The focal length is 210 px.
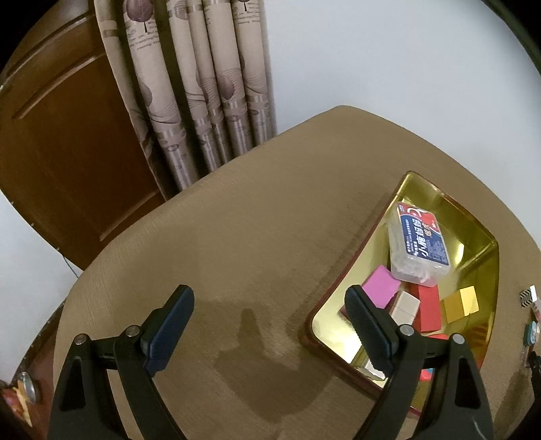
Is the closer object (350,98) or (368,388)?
(368,388)

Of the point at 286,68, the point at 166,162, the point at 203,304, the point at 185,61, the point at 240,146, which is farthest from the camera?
the point at 240,146

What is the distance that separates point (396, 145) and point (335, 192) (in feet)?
0.687

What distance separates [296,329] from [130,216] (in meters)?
0.703

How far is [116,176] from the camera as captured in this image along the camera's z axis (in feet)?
1.623

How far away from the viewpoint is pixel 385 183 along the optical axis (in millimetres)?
267

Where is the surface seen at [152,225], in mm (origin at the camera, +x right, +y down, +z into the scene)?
(-148, -3, 235)

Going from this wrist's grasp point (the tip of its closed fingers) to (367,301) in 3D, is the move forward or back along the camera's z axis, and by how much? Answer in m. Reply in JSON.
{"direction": "back", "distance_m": 0.044}

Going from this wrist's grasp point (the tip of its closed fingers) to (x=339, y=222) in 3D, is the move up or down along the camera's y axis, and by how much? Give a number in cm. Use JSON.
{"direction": "up", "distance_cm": 4.2}

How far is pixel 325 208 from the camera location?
0.798 feet

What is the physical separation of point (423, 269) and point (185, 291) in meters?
0.183

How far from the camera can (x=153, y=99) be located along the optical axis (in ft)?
1.331

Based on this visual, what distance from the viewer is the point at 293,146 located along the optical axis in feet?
1.054

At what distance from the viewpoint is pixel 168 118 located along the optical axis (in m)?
0.471

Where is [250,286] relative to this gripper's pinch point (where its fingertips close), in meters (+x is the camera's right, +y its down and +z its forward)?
(-0.017, 0.021, 0.062)

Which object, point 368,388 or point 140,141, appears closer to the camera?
point 368,388

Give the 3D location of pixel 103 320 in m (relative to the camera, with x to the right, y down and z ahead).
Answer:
(-0.185, 0.103, 0.162)

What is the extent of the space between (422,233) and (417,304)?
6.8 cm

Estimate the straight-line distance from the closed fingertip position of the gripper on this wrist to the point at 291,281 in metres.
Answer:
0.069

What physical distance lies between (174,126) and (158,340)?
59.2 centimetres

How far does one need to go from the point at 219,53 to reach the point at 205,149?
31.8cm

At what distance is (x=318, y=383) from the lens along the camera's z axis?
0.454ft

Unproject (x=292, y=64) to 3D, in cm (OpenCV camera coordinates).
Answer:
(6.9, -47.5, 47.1)

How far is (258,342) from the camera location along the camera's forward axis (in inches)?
6.40

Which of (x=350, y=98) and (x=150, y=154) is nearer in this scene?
(x=350, y=98)

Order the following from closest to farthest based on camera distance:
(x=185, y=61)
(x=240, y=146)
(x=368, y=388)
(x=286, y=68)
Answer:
(x=368, y=388)
(x=185, y=61)
(x=286, y=68)
(x=240, y=146)

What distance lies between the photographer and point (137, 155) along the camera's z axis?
1.578 ft
